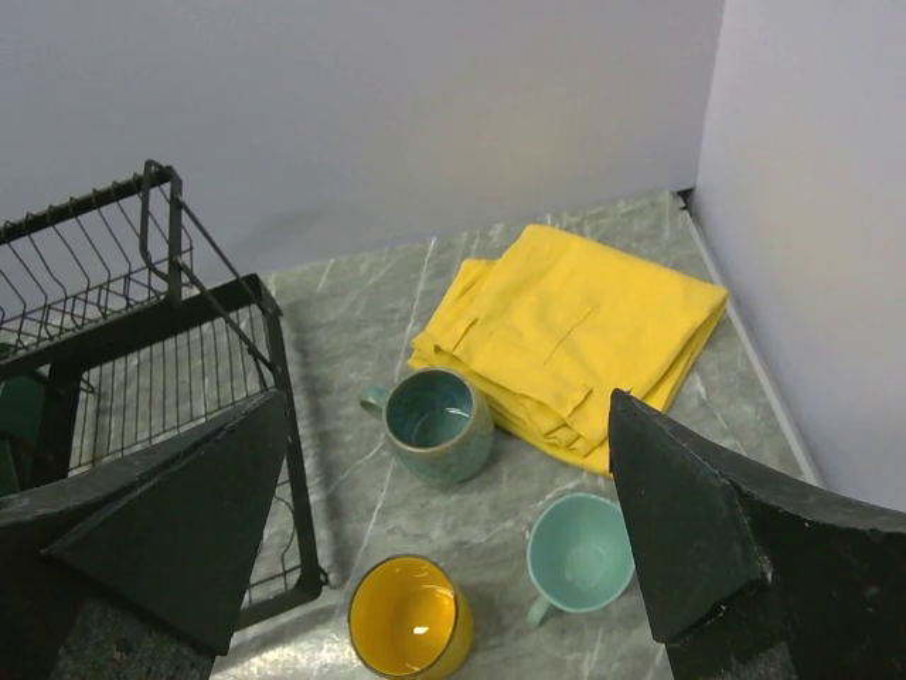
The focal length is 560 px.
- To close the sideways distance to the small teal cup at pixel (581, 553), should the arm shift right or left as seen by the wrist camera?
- Right.
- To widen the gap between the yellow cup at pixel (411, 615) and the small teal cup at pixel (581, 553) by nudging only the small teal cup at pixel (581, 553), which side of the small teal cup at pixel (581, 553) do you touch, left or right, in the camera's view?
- Left.
